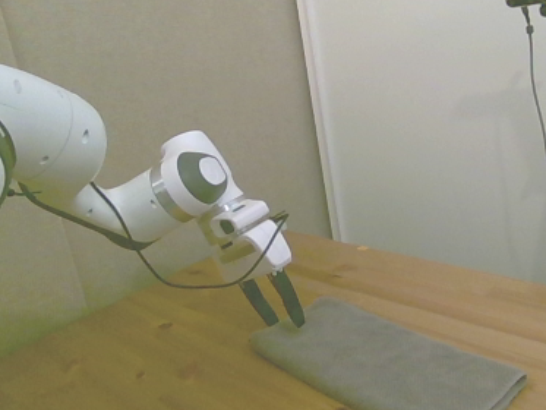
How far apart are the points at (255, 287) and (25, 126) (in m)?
0.504
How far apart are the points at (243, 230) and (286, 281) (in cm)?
10.8
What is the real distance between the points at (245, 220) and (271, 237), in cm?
4.7
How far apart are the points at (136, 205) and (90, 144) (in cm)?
20.7
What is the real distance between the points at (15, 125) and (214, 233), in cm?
39.1
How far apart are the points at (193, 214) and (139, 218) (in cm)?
7.4
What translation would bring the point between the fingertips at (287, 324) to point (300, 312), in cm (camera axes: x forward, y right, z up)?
-3.6, 2.5, 2.8
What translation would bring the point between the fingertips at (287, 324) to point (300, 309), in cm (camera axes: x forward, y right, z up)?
-3.5, 2.5, 3.3
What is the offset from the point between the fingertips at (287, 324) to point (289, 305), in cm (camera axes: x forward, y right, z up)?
-4.8, 0.8, 4.3
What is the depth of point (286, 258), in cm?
86.3
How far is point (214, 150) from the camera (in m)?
0.916
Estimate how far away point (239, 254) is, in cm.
92.3
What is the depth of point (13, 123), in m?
0.545
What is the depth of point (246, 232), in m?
0.855
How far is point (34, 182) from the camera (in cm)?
60.6
